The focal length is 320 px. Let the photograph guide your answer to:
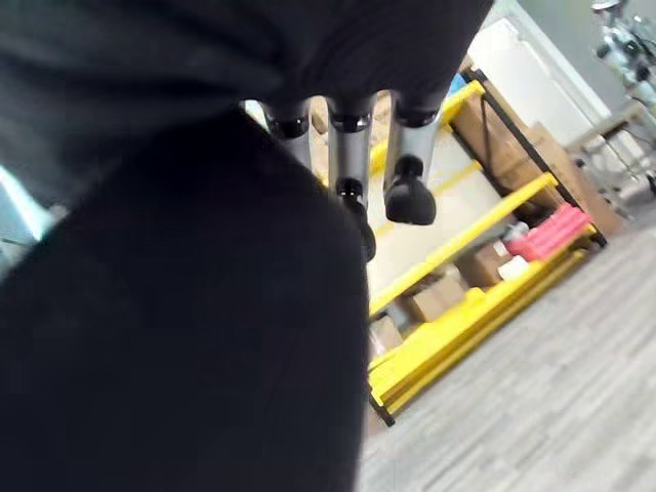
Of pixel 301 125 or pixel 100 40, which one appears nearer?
pixel 100 40

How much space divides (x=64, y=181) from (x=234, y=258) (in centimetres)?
3.7

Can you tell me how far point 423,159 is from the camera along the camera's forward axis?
0.426ft

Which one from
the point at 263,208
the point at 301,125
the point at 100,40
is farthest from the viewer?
the point at 301,125

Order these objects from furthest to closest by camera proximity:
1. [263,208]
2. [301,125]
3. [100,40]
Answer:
[301,125]
[263,208]
[100,40]

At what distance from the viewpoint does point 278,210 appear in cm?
6.4

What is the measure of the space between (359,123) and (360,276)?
67mm

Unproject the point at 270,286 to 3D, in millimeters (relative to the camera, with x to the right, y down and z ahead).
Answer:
(-8, 4, 59)

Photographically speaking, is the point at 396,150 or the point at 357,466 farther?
the point at 396,150

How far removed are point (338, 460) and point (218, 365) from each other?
3.0 cm

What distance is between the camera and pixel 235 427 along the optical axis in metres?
0.05

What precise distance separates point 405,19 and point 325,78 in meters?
0.02

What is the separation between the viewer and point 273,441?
0.05 meters

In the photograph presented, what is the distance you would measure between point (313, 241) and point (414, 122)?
0.07 m

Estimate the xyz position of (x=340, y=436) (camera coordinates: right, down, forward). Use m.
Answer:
(0.005, 0.033, 0.062)

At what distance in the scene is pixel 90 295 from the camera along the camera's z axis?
0.169 ft

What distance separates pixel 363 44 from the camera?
0.07 metres

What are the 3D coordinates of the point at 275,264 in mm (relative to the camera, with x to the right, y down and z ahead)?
(-7, 1, 60)

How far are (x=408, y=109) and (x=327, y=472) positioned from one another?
0.10 m

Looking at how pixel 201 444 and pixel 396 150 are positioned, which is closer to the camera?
pixel 201 444

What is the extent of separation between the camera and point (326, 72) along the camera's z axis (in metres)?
0.07

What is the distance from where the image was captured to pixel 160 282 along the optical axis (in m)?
0.05

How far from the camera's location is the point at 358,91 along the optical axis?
8.2 centimetres
